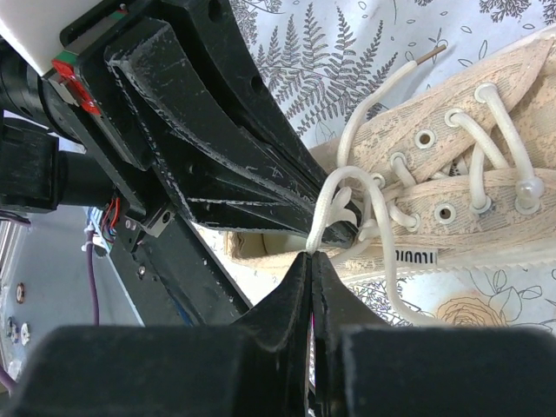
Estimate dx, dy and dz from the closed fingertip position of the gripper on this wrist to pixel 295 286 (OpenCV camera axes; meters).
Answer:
(-0.009, 0.001, -0.045)

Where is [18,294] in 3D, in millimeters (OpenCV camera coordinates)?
(-491, 163, 758)

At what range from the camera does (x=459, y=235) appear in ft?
0.49

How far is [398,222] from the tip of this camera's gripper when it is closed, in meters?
0.04

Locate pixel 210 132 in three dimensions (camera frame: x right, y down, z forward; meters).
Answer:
(-0.024, -0.028, 0.142)

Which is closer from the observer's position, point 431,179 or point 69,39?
point 69,39

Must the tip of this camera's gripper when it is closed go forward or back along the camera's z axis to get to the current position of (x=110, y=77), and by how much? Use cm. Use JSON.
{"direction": "back", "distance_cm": 2.4}

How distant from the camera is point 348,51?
10.45 inches

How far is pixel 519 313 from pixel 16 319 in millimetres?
866

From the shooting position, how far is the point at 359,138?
18.1 cm

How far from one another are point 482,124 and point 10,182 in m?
0.41

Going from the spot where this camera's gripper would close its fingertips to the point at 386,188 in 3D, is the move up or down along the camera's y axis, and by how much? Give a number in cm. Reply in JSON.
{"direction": "up", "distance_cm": 2.9}

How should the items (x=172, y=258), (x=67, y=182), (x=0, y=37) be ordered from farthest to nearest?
(x=67, y=182), (x=172, y=258), (x=0, y=37)

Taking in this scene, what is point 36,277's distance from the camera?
0.70 m

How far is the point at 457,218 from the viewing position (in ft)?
0.49

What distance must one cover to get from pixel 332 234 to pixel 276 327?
0.334ft

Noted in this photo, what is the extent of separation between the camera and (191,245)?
37.7 centimetres

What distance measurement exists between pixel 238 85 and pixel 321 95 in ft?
0.47

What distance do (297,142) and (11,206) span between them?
0.36 m

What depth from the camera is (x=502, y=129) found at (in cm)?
13.7

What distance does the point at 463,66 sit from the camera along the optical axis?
0.21 metres

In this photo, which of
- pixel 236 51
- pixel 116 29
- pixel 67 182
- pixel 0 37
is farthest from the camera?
pixel 67 182

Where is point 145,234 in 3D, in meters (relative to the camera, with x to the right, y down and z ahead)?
(-0.149, 0.030, 0.442)

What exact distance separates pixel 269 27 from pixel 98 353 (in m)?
0.34

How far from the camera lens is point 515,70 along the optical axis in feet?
0.47

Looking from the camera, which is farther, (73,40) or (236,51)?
(236,51)

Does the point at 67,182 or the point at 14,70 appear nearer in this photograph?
the point at 14,70
